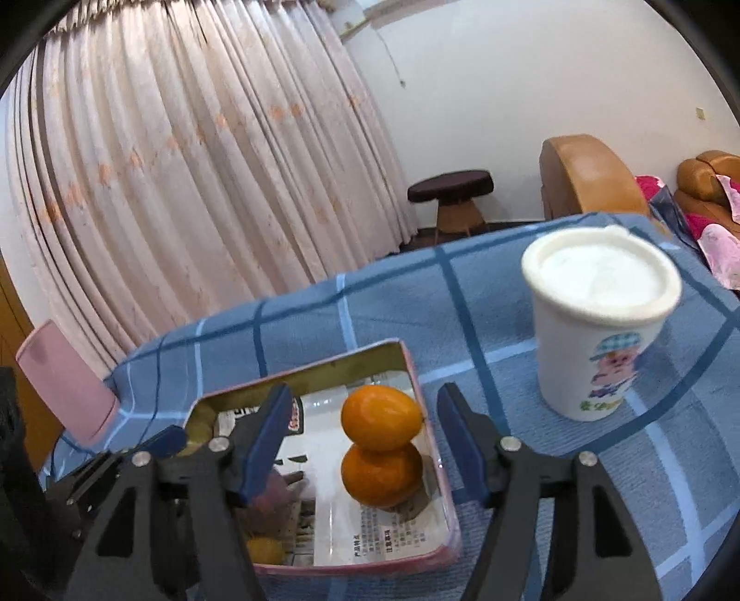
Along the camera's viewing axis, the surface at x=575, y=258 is 0.125 metres out.
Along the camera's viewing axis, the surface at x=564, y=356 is 0.117 metres out.
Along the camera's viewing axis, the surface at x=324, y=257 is 1.642 metres out.
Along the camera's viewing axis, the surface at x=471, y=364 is 0.212 metres out.
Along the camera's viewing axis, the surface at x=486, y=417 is 0.087 metres out.
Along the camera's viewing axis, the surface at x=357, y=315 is 0.263 metres out.
